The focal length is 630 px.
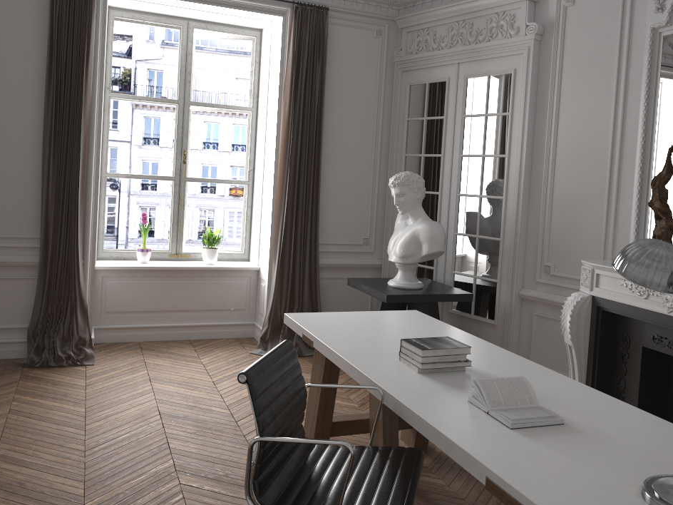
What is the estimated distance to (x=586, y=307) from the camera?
3.98 metres

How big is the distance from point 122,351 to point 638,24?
15.5 ft

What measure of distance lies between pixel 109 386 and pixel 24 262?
129 cm

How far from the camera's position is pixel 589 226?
4.46 m

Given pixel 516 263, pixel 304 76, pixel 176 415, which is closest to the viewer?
pixel 176 415

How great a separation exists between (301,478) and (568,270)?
3022 mm

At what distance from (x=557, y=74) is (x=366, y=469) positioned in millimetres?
3456

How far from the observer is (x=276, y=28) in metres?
5.72

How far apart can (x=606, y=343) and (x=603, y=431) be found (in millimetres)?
1896

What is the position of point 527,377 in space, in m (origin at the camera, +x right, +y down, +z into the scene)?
(0.84, 0.55, 2.81)

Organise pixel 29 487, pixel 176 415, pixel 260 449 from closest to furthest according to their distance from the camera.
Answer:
pixel 260 449 < pixel 29 487 < pixel 176 415

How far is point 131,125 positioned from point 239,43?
6.26 ft

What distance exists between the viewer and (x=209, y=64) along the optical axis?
8.77 metres

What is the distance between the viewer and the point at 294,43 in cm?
552

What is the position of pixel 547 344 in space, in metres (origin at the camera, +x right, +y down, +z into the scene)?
(1.58, 0.69, 4.77)

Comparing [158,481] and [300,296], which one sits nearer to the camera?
[158,481]

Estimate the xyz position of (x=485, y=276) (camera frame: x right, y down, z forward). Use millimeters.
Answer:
(1215, 192, 5144)

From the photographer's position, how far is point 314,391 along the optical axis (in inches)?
139

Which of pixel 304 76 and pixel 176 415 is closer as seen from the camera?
pixel 176 415

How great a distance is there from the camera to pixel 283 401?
7.50ft

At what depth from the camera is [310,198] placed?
18.7 ft

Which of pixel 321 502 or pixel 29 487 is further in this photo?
pixel 29 487

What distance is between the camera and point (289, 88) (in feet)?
18.2
